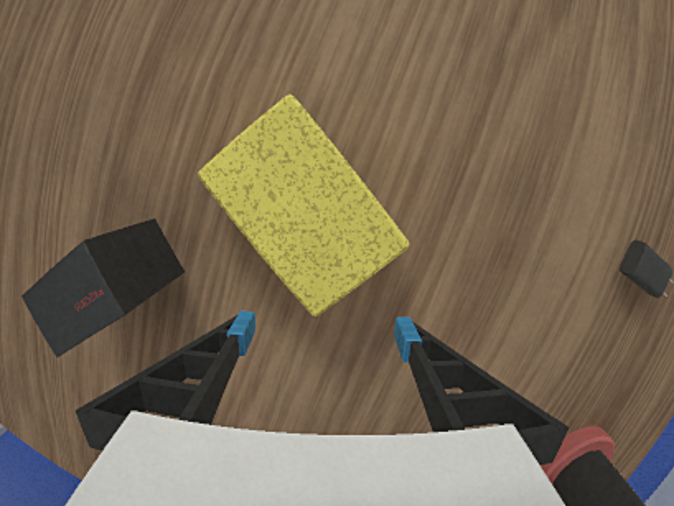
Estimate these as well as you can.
Q1. What depth would a depth sensor at the camera report for the sponge at (x=302, y=206)? Report lengths in inches. A rough figure will do. Answer in JSON.
A1. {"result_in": 7}

Q2. Check if the box at (x=101, y=284) is closer to camera than the plug at (x=646, y=269). Answer in JSON.
A2. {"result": true}

Q3. So how far away from us is the spot at (x=18, y=358) in this picture? Report lengths in inches. A rough figure will do. Answer in JSON.
A3. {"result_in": 10}

Q4. the spot at (x=107, y=241) or the spot at (x=37, y=488) nearer to camera
Answer in JSON.
A4. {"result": "spot at (x=107, y=241)"}

Q5. Depth to the spot at (x=224, y=261), please. Report lengths in inches. A rough figure will do. Answer in JSON.
A5. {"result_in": 9}

Q6. What's the depth to the spot at (x=422, y=32)? Report lengths in inches. A rough figure will do. Answer in JSON.
A6. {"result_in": 7}

